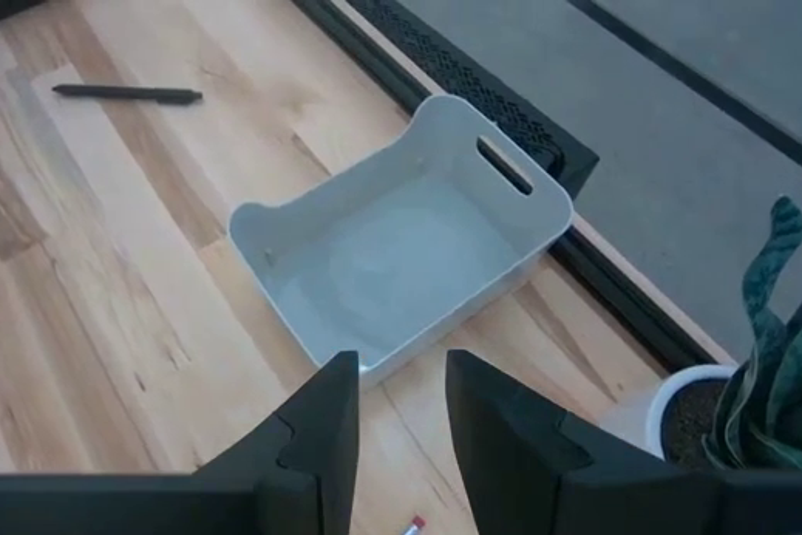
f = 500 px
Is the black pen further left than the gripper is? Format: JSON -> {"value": true}
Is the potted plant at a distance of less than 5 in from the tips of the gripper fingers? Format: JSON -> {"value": false}
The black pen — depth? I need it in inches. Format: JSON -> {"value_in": 18.5}
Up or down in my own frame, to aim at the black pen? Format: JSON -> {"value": "up"}
